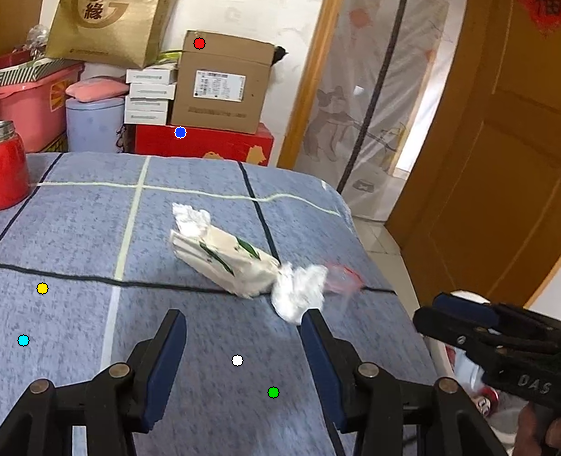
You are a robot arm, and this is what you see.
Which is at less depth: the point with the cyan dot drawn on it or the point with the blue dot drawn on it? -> I'd say the point with the cyan dot drawn on it.
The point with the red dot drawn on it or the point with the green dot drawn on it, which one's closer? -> The point with the green dot drawn on it, it seems.
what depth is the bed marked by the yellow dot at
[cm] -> About 17.2 cm.
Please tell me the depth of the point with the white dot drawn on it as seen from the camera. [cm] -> 19.1 cm, roughly.
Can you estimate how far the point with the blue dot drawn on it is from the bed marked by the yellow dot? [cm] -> My estimate is 61.3 cm.
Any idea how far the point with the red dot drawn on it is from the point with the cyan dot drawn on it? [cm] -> It's about 70.4 cm.
